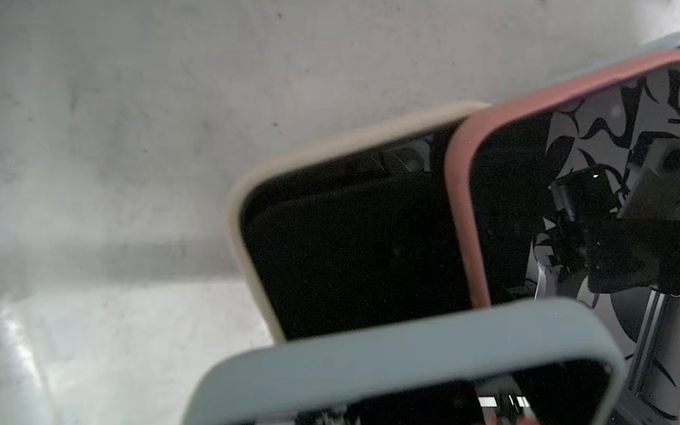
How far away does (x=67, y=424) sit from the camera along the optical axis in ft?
0.443

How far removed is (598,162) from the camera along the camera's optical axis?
8.2 centimetres

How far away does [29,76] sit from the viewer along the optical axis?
101mm

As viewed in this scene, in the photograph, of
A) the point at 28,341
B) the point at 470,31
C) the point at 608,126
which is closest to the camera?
the point at 608,126

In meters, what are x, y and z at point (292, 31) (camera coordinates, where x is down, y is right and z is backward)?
(-0.045, -0.011, -0.100)

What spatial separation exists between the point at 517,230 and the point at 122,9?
0.358 feet

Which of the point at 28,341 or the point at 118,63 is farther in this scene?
the point at 28,341

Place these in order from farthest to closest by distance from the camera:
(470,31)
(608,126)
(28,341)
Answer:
(28,341) → (470,31) → (608,126)

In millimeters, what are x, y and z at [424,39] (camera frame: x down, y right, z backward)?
(-47, 25, -100)

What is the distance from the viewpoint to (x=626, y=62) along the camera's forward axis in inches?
2.96

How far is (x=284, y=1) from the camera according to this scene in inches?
3.83

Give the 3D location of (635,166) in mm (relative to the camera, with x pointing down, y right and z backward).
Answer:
(-12, 81, -84)

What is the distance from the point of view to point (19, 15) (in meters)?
0.097

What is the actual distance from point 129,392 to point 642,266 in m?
0.171

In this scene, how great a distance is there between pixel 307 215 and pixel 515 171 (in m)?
0.051

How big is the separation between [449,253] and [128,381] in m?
0.112

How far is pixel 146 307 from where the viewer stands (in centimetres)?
12.4

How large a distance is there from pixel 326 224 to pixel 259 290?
2.2 cm

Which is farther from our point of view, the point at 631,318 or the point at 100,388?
the point at 100,388

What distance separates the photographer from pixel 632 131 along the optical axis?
0.264 feet

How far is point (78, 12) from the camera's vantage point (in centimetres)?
9.7

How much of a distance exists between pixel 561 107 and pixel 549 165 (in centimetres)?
1.3
